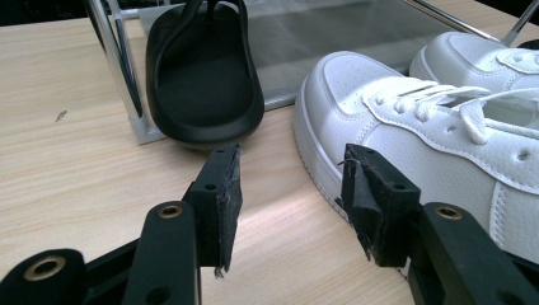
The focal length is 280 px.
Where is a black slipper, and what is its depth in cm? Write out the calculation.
Location: (202, 84)
Edge pixels: (146, 84), (252, 63)
Apparent size = √((252 - 146)² + (84 - 63)²) = 108 px
True size ≈ 9.2 cm
Depth = focal length · true size / apparent size = 280 · 9.2 / 108 = 23.9 cm
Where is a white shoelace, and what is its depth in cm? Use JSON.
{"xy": [411, 92], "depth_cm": 17.6}
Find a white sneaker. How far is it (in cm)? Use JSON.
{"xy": [457, 137], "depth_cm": 13.0}
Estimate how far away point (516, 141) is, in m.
0.111
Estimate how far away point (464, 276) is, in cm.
5.0
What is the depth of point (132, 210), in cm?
19.0
